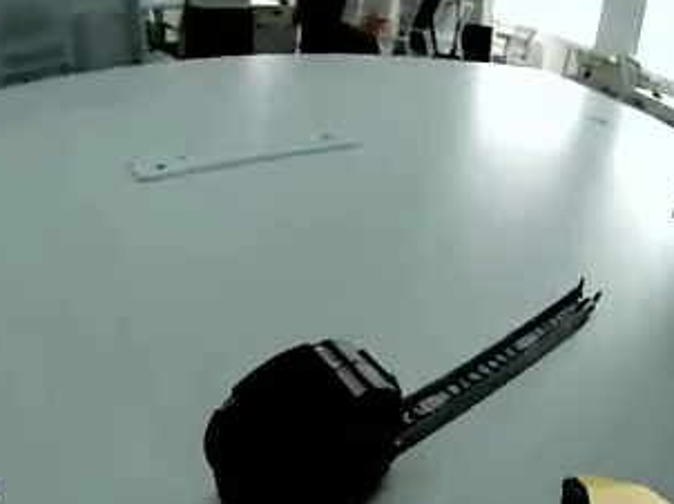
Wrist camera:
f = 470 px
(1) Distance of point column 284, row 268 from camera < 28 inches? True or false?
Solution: true
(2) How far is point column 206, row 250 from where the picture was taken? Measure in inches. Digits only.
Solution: 14.7
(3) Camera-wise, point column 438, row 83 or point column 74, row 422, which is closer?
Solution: point column 74, row 422
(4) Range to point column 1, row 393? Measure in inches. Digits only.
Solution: 8.8
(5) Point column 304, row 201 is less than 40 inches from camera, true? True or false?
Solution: true
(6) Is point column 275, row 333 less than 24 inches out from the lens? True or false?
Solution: true
